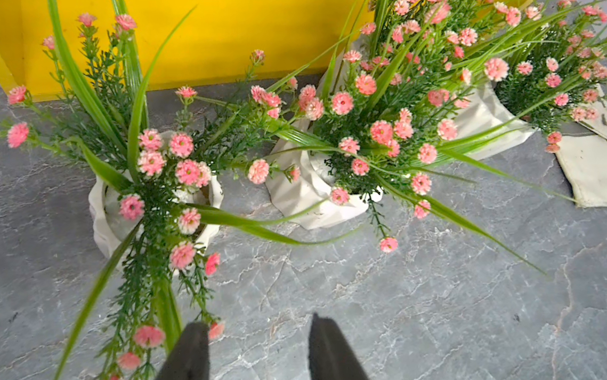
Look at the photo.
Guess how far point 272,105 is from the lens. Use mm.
Roughly 182 mm.
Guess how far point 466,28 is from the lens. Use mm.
Roughly 242 mm.
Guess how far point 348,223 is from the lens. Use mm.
Roughly 364 mm.
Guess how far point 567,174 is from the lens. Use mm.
Roughly 495 mm.
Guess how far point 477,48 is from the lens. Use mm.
Roughly 246 mm.
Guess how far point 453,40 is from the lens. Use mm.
Roughly 229 mm.
